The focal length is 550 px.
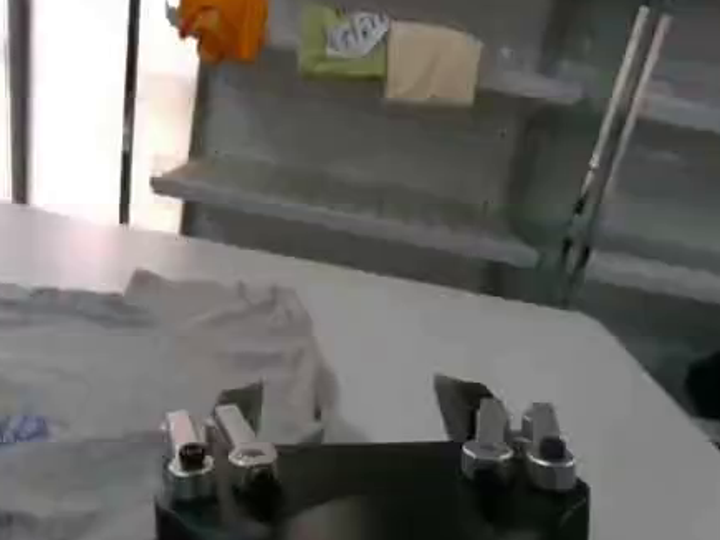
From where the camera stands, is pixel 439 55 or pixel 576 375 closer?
pixel 576 375

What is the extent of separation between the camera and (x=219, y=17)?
1118 mm

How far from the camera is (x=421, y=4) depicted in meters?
1.477

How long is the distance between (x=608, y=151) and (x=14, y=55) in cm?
181.1

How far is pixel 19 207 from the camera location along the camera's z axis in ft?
2.305

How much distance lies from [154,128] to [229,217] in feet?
1.456

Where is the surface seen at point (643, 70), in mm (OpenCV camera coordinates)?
(522, -368, 1031)

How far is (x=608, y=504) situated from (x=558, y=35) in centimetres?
136.0

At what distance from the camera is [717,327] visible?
65.59 inches

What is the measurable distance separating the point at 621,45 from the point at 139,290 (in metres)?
0.988

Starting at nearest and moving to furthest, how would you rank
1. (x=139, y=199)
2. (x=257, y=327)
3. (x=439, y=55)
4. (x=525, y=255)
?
1. (x=257, y=327)
2. (x=439, y=55)
3. (x=525, y=255)
4. (x=139, y=199)

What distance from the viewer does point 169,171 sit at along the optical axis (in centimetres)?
131.2

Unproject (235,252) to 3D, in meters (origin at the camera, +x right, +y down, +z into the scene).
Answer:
(-0.160, -0.022, 0.702)

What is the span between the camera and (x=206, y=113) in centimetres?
155.4

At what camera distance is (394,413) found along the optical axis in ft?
1.405

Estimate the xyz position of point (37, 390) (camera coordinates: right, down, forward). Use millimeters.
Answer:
(-222, 82, 364)

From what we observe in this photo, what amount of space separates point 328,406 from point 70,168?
1.801 metres

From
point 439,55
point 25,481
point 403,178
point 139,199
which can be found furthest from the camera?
point 139,199

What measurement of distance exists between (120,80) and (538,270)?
1.418m

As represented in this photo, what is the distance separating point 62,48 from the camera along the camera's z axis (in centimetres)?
174.5

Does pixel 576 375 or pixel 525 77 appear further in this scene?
pixel 525 77

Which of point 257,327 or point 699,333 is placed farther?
point 699,333

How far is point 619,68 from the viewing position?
41.01 inches
